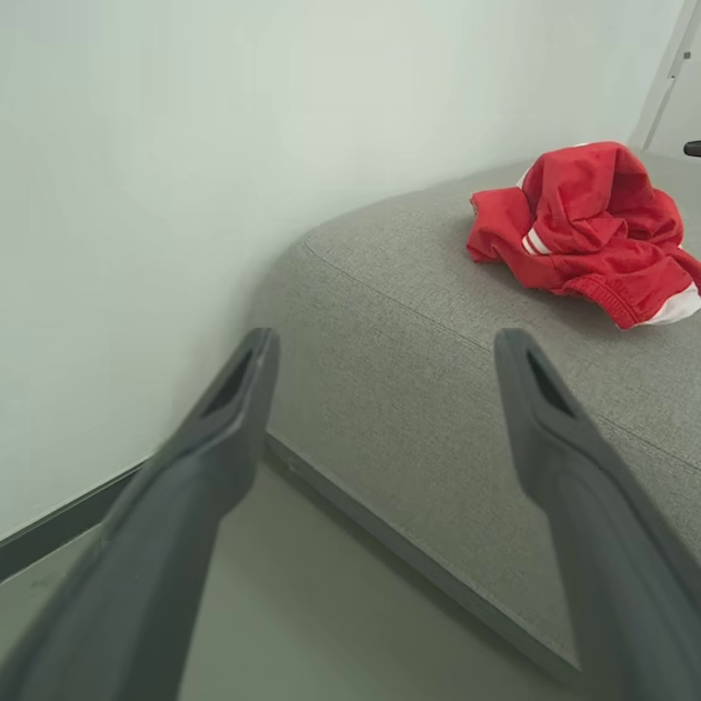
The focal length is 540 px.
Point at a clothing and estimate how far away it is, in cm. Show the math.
Position in the image: (580, 227)
Opposite edges: (569, 294), (631, 152)
Size in pixels = sqrt((631 - 569)^2 + (294 - 152)^2) = 155 px
Actual size: about 13.1 cm
Depth = focal length * actual size / size in pixels = 540 * 13.1 / 155 = 45.6 cm
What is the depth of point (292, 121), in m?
0.573
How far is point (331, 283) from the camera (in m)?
0.511
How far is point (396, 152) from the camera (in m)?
0.760
